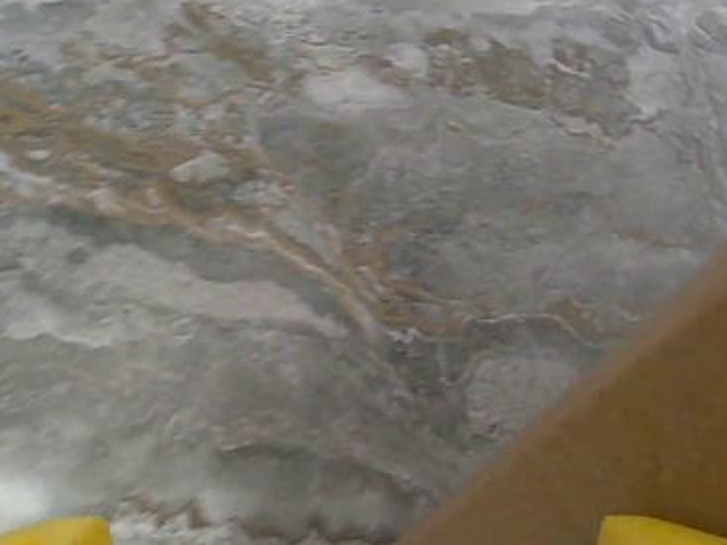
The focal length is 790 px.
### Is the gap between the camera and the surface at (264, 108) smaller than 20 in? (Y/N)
Y

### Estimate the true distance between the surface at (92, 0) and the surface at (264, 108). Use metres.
About 0.053 m, straight-line.

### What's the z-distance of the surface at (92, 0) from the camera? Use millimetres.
That's 200 mm.

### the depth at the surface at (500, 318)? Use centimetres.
The camera is 25.1 cm from the surface at (500, 318).

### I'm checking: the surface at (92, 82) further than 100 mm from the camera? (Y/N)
Y

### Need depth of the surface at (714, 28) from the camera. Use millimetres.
It's 406 mm away.

